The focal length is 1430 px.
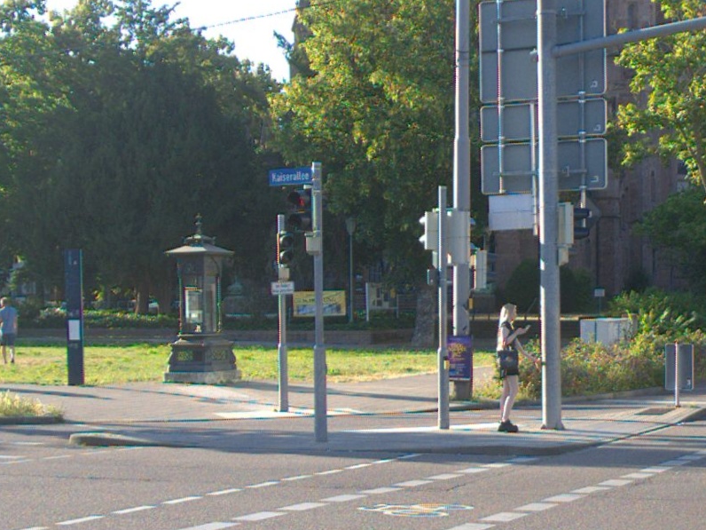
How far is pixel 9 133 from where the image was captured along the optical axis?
7251cm

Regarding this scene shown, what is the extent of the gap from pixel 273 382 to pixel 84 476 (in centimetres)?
1816

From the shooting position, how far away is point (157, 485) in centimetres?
1402

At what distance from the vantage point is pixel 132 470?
15.7 metres

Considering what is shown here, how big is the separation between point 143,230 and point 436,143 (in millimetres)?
16202

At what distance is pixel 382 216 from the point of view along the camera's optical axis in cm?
5640

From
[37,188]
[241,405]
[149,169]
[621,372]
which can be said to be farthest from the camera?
[37,188]

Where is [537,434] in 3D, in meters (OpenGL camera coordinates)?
(2.55, -2.24, -19.65)

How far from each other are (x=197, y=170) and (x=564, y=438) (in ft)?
152

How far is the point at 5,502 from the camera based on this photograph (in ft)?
41.6

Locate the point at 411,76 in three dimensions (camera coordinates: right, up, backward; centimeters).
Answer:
(216, 660, -5308)

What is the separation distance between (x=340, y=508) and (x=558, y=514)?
185 cm

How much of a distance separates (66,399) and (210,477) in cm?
1466

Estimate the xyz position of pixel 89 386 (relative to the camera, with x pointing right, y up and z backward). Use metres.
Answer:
(-5.64, -2.51, -31.69)

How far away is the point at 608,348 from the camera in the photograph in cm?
3515

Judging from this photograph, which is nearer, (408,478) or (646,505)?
(646,505)

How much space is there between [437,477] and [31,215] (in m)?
53.4

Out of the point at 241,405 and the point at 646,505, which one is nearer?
the point at 646,505

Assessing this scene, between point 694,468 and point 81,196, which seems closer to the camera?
point 694,468

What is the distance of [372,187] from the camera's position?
56918 millimetres

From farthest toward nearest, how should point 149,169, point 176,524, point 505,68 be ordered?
point 149,169 > point 505,68 > point 176,524

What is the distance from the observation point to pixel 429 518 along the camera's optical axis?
36.5 feet

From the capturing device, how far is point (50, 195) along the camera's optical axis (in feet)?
209
